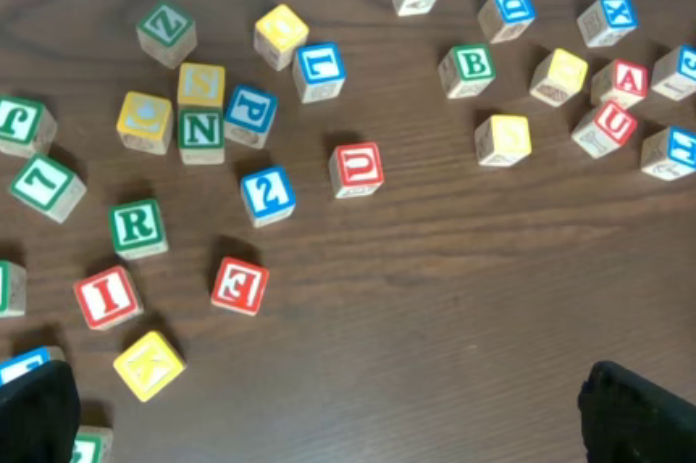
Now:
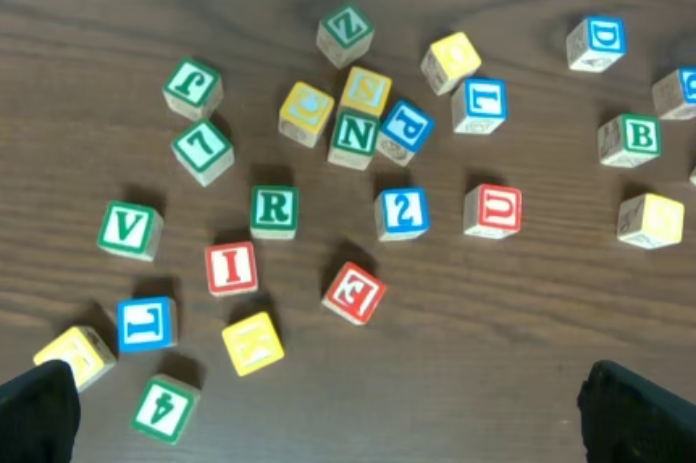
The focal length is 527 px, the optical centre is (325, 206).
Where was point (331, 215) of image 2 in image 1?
[201, 216]
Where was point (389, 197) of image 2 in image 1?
[250, 183]
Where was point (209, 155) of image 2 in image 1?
[53, 190]
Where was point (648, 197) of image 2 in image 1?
[493, 119]
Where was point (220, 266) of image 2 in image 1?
[94, 299]
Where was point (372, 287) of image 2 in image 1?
[255, 275]
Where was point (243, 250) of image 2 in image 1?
[114, 276]
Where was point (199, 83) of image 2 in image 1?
[22, 118]
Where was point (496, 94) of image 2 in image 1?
[330, 57]
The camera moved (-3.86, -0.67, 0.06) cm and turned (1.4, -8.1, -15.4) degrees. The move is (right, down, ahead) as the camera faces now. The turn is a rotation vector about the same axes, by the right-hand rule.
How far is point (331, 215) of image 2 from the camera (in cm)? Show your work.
Same point in image 1: (201, 216)
Lens distortion: small
With the camera's turn undone = (201, 216) rotated by (-1.4, 8.1, 15.4) degrees = (277, 206)
Shift in x = 277 − 331 = -54 px
Pixels from centre = 277 − 325 = -48 px
Depth = (focal length × move right − pixels from centre × move ahead) / shift = (527 × (-3.86) − (-48) × 0.06) / (-54) = (-2034.22 − (-2.88)) / (-54) = -2031.34 / (-54) = 37.6 cm
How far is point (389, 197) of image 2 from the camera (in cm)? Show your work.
Same point in image 1: (250, 183)
Lens distortion: small
With the camera's turn undone = (250, 183) rotated by (-1.4, 8.1, 15.4) degrees = (331, 187)
Shift in x = 331 − 389 = -58 px
Pixels from centre = 331 − 325 = 6 px
Depth = (focal length × move right − pixels from centre × move ahead) / shift = (527 × (-3.86) − 6 × 0.06) / (-58) = (-2034.22 − 0.36) / (-58) = -2034.58 / (-58) = 35.1 cm
